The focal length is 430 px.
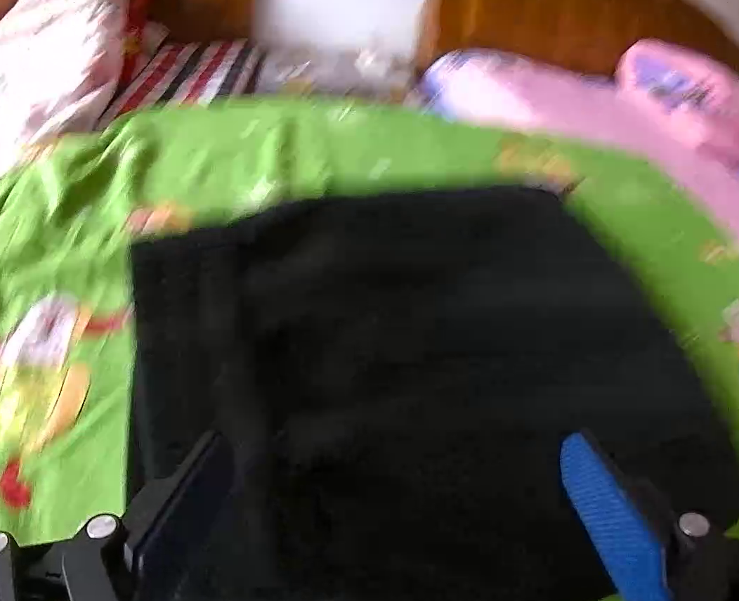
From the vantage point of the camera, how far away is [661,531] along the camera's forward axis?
6.7cm

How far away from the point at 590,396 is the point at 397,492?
10.1 centimetres

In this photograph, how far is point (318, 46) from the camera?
1.426 metres

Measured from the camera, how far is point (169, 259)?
0.186 meters

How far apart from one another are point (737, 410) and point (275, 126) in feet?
1.721

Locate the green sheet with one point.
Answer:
(15, 251)

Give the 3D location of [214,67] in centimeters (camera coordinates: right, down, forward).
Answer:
(-47.6, -70.2, 112.0)

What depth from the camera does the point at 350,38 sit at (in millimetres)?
1421

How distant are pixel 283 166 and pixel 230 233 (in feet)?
0.683

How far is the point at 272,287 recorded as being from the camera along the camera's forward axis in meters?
0.188

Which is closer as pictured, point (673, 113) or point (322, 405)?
point (322, 405)

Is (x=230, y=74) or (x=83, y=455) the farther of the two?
(x=230, y=74)

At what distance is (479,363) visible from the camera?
0.592 feet

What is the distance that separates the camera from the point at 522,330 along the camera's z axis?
197 mm

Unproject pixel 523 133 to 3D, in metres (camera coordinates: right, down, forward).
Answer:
(0.207, -0.230, 0.538)

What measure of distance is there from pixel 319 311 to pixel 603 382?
0.136 meters

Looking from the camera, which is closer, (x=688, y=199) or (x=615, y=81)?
(x=688, y=199)

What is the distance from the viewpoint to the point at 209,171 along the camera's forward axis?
0.367m
